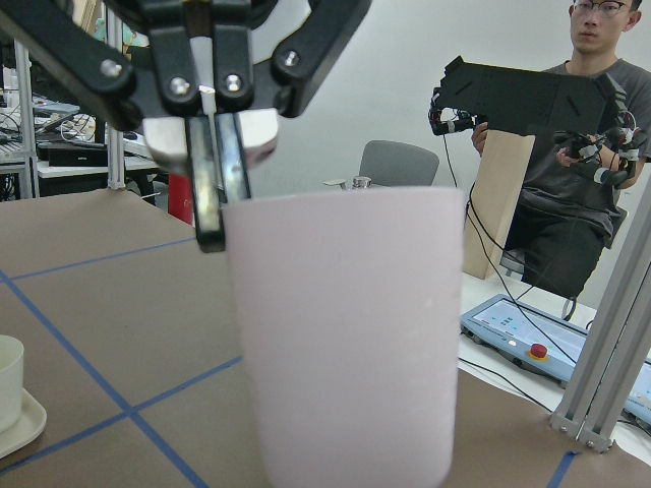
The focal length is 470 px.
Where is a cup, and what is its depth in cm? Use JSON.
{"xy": [347, 277], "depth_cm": 13.4}
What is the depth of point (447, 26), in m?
2.496
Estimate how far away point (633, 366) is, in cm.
52.9
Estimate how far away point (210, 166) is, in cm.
16.1
